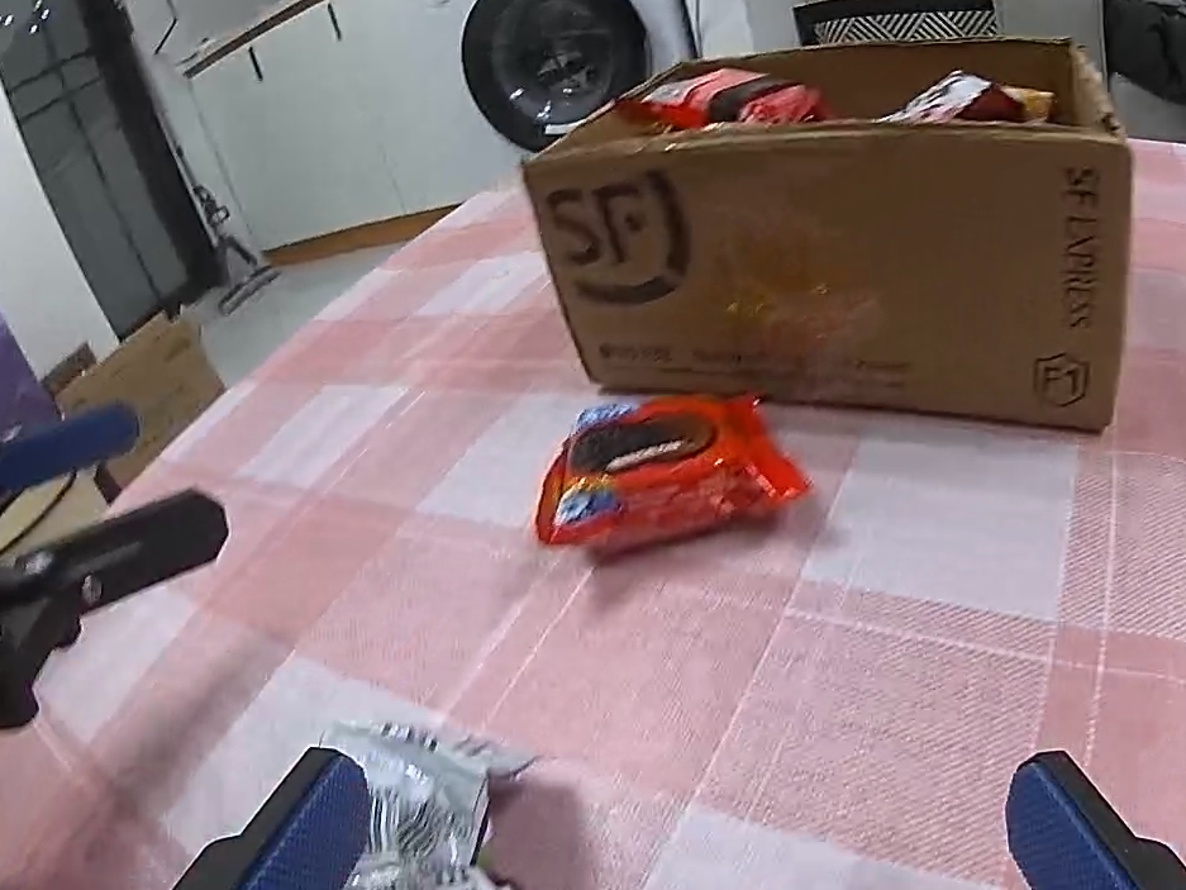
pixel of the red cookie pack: (660,472)
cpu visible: no
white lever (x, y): not in the image
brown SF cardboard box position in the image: (843,276)
